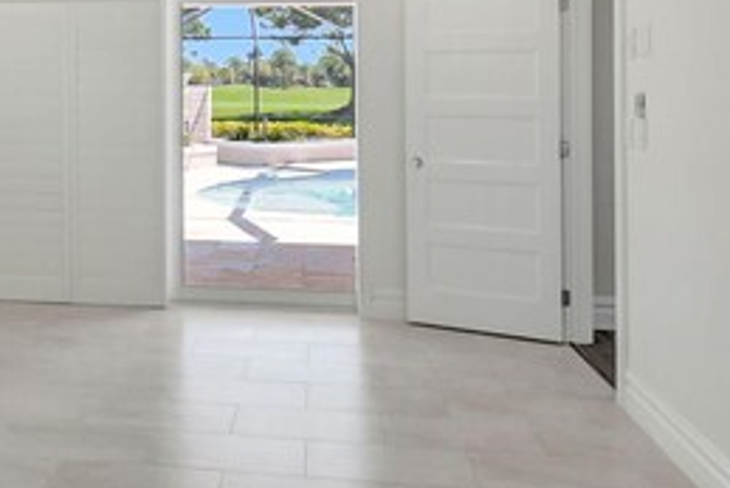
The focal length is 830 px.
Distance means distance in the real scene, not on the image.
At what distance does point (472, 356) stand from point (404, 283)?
75 cm

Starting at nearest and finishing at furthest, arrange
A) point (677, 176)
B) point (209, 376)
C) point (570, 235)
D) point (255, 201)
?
point (677, 176) → point (209, 376) → point (570, 235) → point (255, 201)

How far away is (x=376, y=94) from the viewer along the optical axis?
4897mm

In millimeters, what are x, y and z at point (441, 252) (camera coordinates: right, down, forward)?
(394, 26, 4892)

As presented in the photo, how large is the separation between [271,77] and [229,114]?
106 cm

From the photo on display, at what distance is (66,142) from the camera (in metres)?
4.87

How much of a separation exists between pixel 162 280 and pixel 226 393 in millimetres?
1474

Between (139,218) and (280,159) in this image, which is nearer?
(139,218)

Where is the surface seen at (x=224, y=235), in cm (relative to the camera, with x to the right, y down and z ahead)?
(-133, -8, 770)

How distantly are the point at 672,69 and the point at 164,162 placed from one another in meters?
2.86

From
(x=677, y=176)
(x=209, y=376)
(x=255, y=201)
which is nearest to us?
(x=677, y=176)

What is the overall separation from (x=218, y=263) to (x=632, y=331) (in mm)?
3515

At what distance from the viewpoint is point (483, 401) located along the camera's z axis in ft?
12.7

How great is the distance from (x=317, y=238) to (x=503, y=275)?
318 cm

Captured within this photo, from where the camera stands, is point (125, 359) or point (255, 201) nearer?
point (125, 359)

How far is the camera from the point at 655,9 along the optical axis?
11.0 ft

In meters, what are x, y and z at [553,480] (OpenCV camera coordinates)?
(0.61, 0.79, 3.18)

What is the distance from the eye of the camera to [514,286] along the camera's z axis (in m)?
4.77

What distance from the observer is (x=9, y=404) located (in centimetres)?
348

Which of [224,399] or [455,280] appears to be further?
[455,280]

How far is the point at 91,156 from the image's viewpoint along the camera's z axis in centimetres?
490

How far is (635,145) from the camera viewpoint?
362 centimetres

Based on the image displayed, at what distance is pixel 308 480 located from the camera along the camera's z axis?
3013 mm
